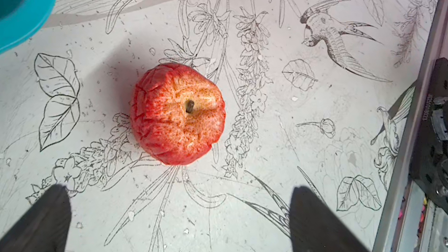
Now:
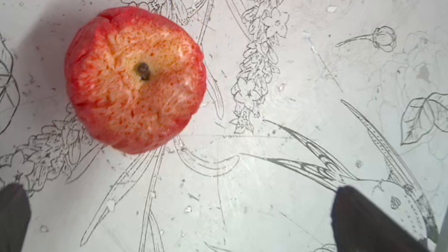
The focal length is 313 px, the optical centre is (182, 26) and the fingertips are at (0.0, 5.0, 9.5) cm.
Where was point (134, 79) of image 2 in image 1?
[184, 110]
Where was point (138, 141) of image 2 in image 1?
[184, 150]
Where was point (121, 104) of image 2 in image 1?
[177, 124]
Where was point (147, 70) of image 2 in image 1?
[191, 106]
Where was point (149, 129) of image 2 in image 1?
[192, 144]
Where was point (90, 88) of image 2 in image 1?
[160, 109]
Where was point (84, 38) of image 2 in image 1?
[155, 77]
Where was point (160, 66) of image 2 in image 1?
[200, 105]
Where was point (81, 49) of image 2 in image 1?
[154, 83]
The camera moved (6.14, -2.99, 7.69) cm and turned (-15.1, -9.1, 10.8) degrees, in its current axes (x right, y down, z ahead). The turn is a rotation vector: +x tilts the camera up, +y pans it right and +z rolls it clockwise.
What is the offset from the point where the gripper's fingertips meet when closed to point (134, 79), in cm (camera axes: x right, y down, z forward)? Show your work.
Match in image 1: (184, 110)
Lens distortion: small
Corrected for the turn = (184, 110) rotated by (15.1, 9.1, -10.8) degrees = (241, 20)
Parallax in x = 241 - 134 = 107 px
Pixels from centre = 241 - 182 = 59 px
Depth = (focal length * move right - pixels from centre * move ahead) / parallax = (313 * 6.14 - 59 * 7.69) / 107 = (1921.82 - 453.71) / 107 = 1468.11 / 107 = 13.7 cm
Right of the camera = (x - centre x) * depth / focal length = (134 - 182) * 13.7 / 313 = -2.1 cm
Down from the camera = (y - centre y) * depth / focal length = (79 - 26) * 13.7 / 313 = 2.3 cm
From the fingertips = (right, down, depth) - fingertips = (-2.1, 2.3, 13.7) - (0.0, 5.0, 9.5) = (-2.1, -2.7, 4.2) cm
Between the fingers? no
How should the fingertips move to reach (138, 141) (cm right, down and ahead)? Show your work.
Match in image 1: (184, 150)
Lens distortion: small
Corrected for the turn = (184, 150) rotated by (15.1, 9.1, -10.8) degrees = (247, 56)
Parallax in x = 247 - 138 = 109 px
Pixels from centre = 247 - 182 = 65 px
Depth = (focal length * move right - pixels from centre * move ahead) / parallax = (313 * 6.14 - 65 * 7.69) / 109 = (1921.82 - 499.85) / 109 = 1421.97 / 109 = 13.0 cm
Right of the camera ~ -1.8 cm
Down from the camera ~ 4.4 cm
From the fingertips = (right, down, depth) - fingertips = (-1.8, 4.4, 13.0) - (0.0, 5.0, 9.5) = (-1.8, -0.6, 3.5) cm
Between the fingers? no
